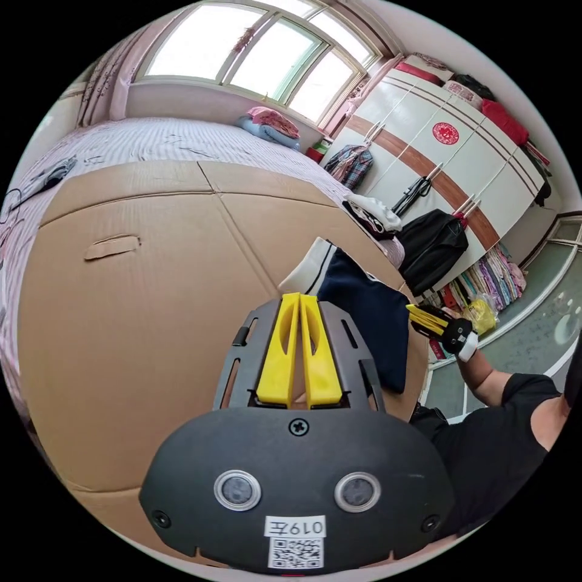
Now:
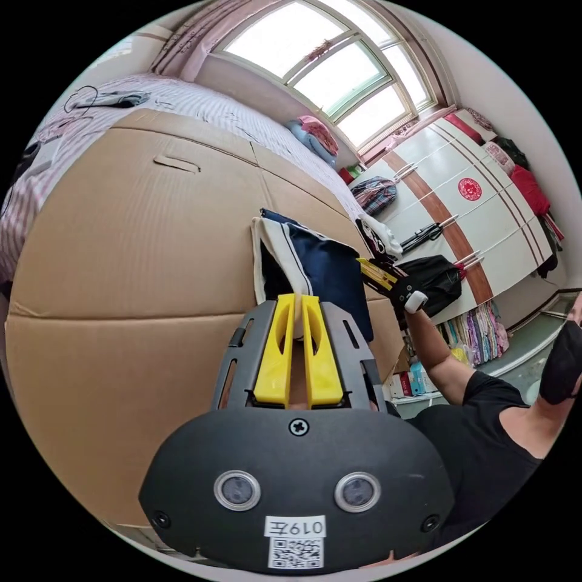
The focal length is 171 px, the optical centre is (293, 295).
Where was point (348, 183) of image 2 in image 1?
[320, 161]
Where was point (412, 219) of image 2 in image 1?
[396, 179]
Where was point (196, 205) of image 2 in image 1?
[151, 305]
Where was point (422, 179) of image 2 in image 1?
[393, 135]
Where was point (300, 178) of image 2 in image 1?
[268, 182]
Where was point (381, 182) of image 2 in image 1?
[353, 150]
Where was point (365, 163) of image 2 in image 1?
[330, 136]
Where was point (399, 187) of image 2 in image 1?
[373, 150]
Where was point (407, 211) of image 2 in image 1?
[388, 172]
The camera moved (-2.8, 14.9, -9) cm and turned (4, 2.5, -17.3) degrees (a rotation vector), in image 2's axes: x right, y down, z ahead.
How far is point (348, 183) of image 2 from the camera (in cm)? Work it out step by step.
In image 1: (320, 161)
Lens distortion: too large to triangulate
Depth by eye ≈ 274.9 cm
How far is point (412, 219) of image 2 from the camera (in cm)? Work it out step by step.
In image 1: (396, 179)
Lens distortion: too large to triangulate
Depth by eye ≈ 211.4 cm
